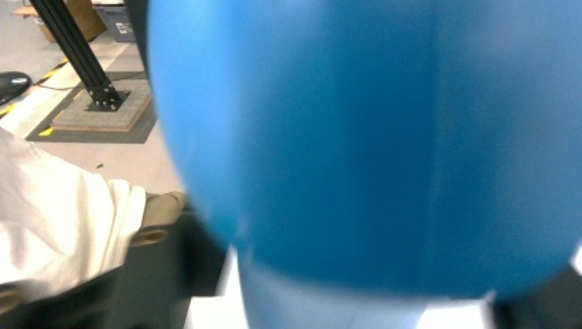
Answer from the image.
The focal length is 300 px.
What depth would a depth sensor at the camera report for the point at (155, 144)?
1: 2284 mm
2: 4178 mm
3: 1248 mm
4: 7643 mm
3: 1248 mm
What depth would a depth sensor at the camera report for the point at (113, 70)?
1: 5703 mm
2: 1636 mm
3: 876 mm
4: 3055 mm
2: 1636 mm
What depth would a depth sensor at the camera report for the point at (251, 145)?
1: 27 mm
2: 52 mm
2: 52 mm
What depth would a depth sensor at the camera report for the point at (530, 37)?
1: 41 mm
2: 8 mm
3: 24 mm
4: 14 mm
1: 41 mm
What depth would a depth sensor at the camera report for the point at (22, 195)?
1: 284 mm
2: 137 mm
1: 284 mm
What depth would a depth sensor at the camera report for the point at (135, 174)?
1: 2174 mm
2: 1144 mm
2: 1144 mm
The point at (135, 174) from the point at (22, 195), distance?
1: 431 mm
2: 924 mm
2: 924 mm
